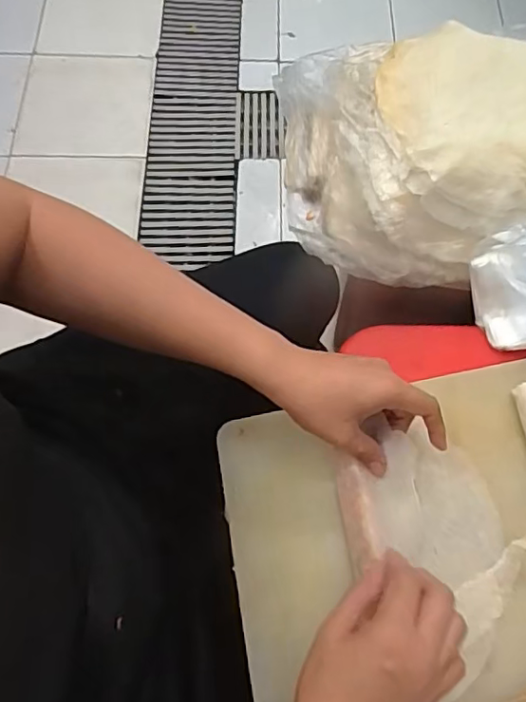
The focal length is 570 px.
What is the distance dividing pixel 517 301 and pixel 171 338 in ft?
1.10

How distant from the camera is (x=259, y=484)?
1.728 feet

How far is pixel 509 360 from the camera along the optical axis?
543 millimetres

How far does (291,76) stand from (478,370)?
0.38m

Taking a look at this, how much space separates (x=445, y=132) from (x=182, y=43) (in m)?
1.15

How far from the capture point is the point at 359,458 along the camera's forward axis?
0.49 metres

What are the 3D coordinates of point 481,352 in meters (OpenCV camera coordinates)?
(0.217, 0.001, 0.550)

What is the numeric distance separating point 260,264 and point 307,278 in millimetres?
58

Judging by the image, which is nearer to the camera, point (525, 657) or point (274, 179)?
point (525, 657)

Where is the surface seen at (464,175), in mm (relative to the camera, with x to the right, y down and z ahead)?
(193, -168, 511)

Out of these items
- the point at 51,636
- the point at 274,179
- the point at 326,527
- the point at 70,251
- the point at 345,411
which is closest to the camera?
the point at 51,636

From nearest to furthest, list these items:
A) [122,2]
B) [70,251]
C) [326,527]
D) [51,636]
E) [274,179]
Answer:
1. [51,636]
2. [70,251]
3. [326,527]
4. [274,179]
5. [122,2]

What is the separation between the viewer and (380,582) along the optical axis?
1.399 feet

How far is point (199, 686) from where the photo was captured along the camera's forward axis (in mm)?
514

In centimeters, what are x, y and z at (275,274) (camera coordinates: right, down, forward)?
(1.6, -9.1, 65.5)

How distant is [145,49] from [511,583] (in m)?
1.48

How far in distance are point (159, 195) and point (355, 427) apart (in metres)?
0.98

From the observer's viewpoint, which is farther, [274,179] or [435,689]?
[274,179]

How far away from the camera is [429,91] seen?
1.727 feet

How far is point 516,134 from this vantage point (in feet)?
1.66

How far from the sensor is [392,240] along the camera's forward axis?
0.56 meters

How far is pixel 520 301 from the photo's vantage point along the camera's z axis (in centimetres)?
53.4

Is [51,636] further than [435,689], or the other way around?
[435,689]
